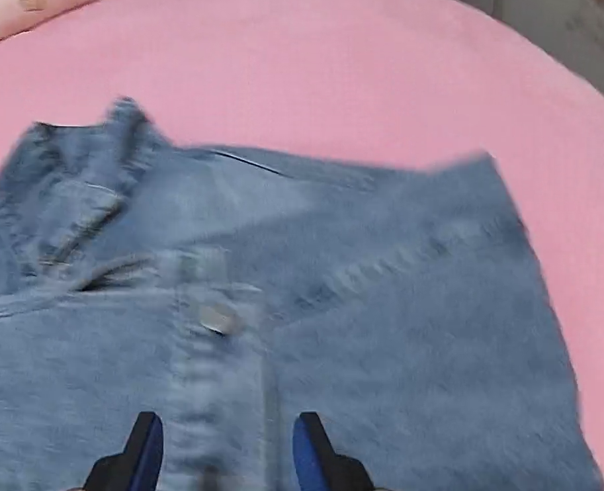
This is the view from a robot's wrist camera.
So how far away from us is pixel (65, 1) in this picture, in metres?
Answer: That's 0.807 m.
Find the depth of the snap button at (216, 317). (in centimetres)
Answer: Approximately 19.1 cm.
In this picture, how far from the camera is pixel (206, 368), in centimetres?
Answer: Roughly 17.2 cm from the viewpoint.
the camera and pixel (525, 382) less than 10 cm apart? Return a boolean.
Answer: False
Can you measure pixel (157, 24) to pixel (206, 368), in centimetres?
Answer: About 61.6 cm, straight-line.
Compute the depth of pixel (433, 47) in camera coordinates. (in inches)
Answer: 17.1 in from the camera.
